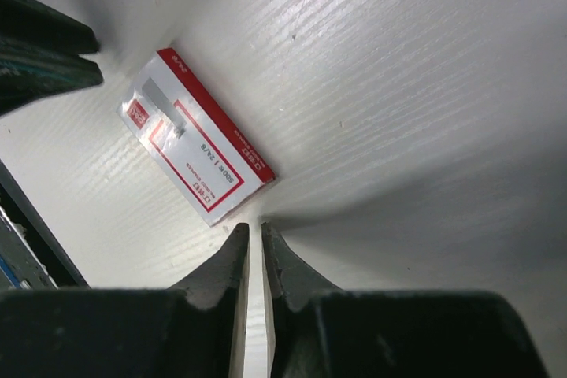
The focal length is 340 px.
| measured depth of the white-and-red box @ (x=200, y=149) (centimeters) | 14.0 |
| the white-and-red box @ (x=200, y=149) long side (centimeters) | 6.7 |
